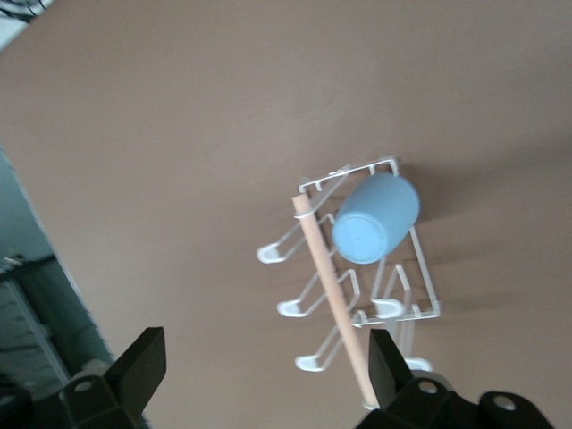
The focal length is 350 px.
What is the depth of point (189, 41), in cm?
48.8
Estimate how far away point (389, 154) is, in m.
0.44
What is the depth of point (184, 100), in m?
0.52
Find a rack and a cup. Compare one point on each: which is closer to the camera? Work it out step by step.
Rack: at (428, 284), depth ≈ 47.4 cm
Cup: at (375, 217), depth ≈ 30.5 cm
Comparison: 30.5 < 47.4
Closer to the camera: cup
